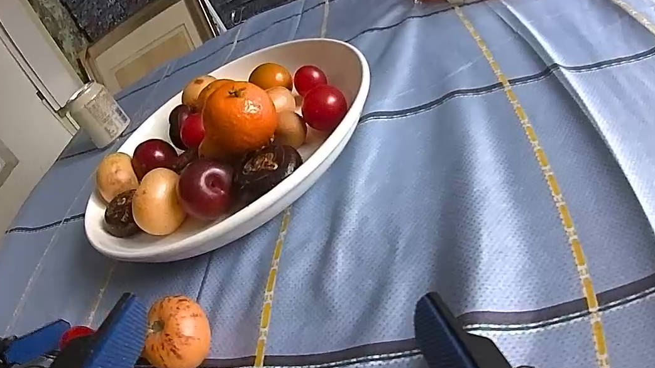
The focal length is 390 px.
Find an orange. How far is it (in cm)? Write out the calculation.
Pixel: (238, 116)
Opposite edges: (205, 128), (274, 105)
Size in pixels = √((274 - 205)² + (128 - 105)²) = 73 px
Physical size ≈ 4.4 cm
Depth = focal length · physical size / size in pixels = 390 · 4.4 / 73 = 23.5 cm
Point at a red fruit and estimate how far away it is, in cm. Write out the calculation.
Pixel: (325, 105)
Opposite edges: (311, 126), (336, 88)
Size in pixels = √((336 - 311)² + (126 - 88)²) = 45 px
Physical size ≈ 3.0 cm
Depth = focal length · physical size / size in pixels = 390 · 3.0 / 45 = 26.0 cm
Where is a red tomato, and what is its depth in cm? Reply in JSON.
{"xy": [192, 130], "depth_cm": 30.2}
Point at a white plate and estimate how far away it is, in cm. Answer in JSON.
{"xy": [339, 59], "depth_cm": 29.5}
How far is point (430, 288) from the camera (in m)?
0.16
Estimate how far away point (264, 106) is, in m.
0.23
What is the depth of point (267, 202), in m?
0.19
